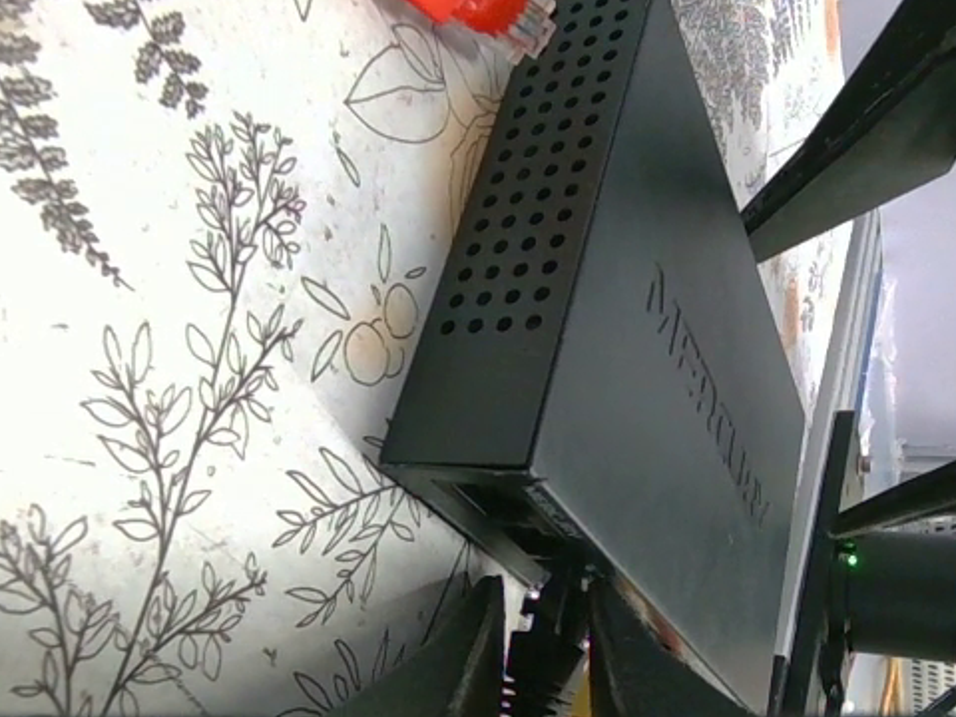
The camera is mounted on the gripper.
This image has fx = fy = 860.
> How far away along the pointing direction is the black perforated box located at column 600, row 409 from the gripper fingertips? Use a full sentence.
Measured along the approach axis, the fingertips are short of the black perforated box by 0.5 in.
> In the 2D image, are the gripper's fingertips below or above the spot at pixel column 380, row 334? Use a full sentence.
The gripper's fingertips appear below the spot at pixel column 380, row 334 in the 2D image.
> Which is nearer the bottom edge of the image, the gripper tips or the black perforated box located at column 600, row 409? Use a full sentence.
The gripper tips are nearer the bottom of the image than the black perforated box located at column 600, row 409.
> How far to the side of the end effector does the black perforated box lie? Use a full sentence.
Compared with the fingertips, the black perforated box sits off to the side by 0.3 in to the right.
